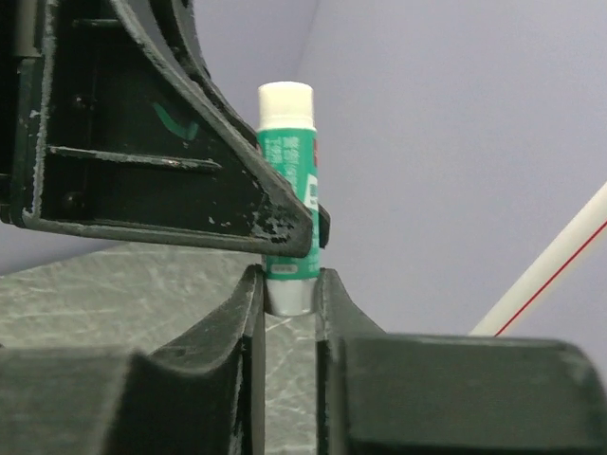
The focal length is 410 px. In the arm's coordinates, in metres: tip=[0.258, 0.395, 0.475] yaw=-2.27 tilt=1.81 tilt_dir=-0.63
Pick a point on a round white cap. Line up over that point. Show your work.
Round white cap: pixel (285, 97)
Spot straight below the gripper: (297, 277)
Error right in the image ≈ -0.021 m
Error up in the image ≈ 0.019 m
Image right, in the arm's axes = (cos(yaw), sin(yaw)) = (cos(-2.27), sin(-2.27)) = (-0.644, -0.765)
Image up, in the arm's axes = (-sin(yaw), cos(yaw)) = (0.765, -0.644)
Move = error right × image right + error up × image up = -0.021 × (-0.644, -0.765) + 0.019 × (0.765, -0.644) = (0.028, 0.004) m
Target = tip + move = (0.258, 0.395) + (0.028, 0.004) = (0.286, 0.399) m
Length of the move = √(0.028² + 0.004²) = 0.028 m
Lined up already (within 0.02 m)? 0.028 ≥ 0.02, so no
